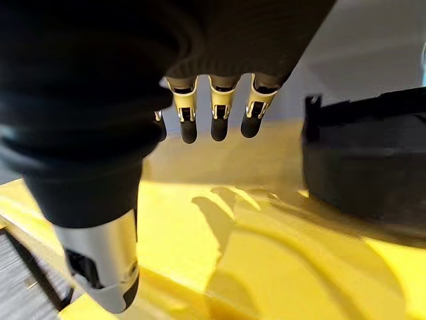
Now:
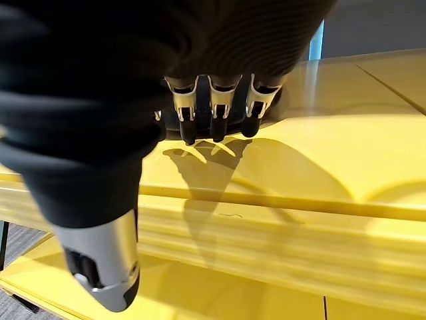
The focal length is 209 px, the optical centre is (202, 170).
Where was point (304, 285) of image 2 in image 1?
out of view
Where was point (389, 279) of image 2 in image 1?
out of view
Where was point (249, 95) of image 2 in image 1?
on the gripper
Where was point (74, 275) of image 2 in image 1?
on the gripper
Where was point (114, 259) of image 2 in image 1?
on the gripper
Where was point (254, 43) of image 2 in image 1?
on the gripper
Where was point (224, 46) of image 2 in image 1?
on the gripper
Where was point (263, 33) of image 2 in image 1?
on the gripper
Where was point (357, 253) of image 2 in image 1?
out of view
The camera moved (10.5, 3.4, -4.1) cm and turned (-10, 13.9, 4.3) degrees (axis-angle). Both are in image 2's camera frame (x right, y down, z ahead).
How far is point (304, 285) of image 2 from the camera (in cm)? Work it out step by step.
Same point in image 1: out of view, so can't triangulate
Depth by eye: about 9.8 cm
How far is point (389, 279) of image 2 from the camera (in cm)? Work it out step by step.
Same point in image 1: out of view, so can't triangulate
Depth by eye: about 8.2 cm
